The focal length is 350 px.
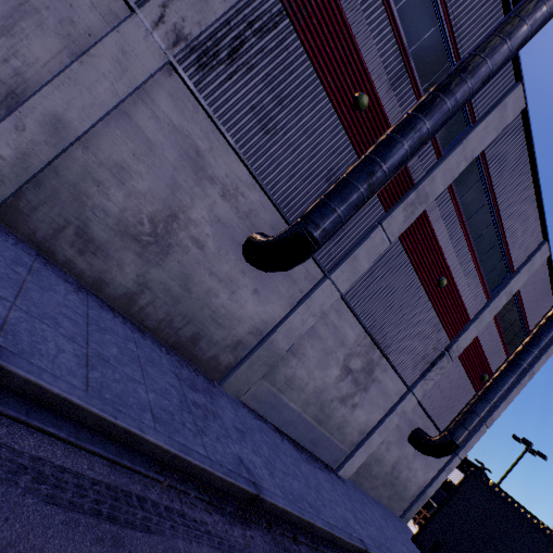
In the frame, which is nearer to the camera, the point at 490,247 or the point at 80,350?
the point at 80,350

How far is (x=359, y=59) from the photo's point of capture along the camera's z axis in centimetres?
975

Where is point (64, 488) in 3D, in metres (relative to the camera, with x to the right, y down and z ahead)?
(-2.17, 2.18, 3.53)

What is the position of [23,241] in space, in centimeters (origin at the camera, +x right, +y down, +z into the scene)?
(-533, -71, 757)

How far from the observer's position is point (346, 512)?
10486 mm

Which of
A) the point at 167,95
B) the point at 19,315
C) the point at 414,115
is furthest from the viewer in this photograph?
the point at 414,115

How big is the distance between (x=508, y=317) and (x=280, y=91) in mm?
16556

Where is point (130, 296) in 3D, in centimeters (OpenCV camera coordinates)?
(-368, 52, 894)

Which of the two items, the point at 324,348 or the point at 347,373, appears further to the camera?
the point at 347,373

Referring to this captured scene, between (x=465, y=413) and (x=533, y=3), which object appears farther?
(x=465, y=413)

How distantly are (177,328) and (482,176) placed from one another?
12.6 metres

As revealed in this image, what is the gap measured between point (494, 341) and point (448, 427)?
530cm

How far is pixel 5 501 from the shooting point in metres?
2.96

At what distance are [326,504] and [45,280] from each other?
9022 millimetres

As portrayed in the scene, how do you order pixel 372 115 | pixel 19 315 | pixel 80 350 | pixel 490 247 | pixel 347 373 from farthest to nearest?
pixel 490 247
pixel 347 373
pixel 372 115
pixel 80 350
pixel 19 315

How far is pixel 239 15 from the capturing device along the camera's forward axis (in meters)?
8.19

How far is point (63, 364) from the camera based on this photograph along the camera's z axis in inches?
192

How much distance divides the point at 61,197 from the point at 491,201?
14.9 m

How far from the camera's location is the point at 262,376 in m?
11.6

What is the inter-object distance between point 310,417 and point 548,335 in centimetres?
1263

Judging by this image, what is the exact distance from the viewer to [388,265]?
1263 centimetres

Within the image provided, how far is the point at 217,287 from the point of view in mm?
9910

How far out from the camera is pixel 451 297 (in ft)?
48.9
